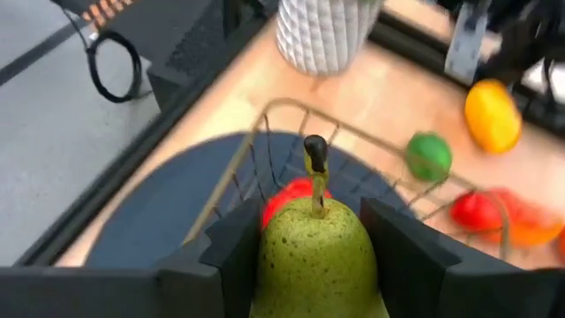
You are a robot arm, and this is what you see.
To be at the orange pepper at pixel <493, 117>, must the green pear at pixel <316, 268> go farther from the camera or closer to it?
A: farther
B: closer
A: farther
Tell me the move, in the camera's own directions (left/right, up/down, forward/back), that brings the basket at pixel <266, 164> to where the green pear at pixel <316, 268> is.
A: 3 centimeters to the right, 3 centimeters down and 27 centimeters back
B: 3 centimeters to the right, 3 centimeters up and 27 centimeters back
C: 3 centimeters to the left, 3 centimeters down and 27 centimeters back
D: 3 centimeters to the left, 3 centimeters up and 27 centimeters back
A: 3 centimeters to the right, 3 centimeters down and 27 centimeters back
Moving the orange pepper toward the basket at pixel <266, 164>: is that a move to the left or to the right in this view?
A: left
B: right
A: left
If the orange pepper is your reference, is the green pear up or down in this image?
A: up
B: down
B: down
